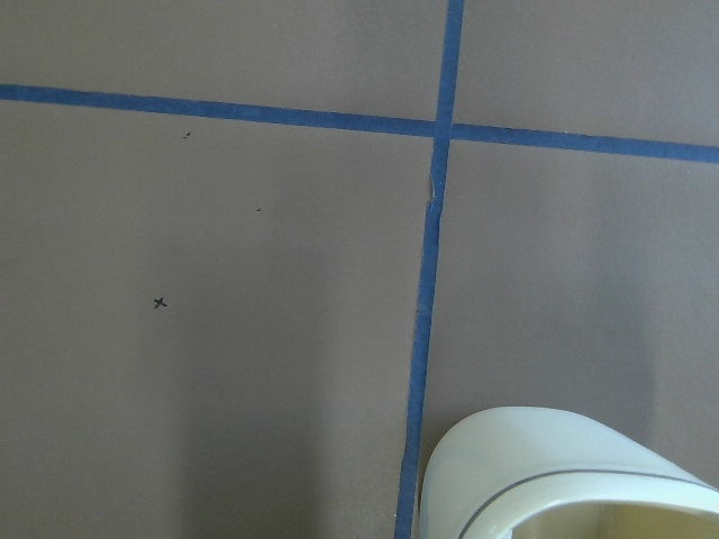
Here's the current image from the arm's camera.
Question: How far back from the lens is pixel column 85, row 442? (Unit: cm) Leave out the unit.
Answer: 33.0

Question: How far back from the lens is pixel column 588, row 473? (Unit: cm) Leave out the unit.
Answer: 19.5

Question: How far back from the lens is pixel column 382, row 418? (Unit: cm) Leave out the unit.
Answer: 32.7

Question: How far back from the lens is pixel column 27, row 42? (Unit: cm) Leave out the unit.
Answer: 33.1

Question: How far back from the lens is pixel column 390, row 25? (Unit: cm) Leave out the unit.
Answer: 32.7

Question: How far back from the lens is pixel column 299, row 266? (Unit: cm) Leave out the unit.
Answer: 32.8

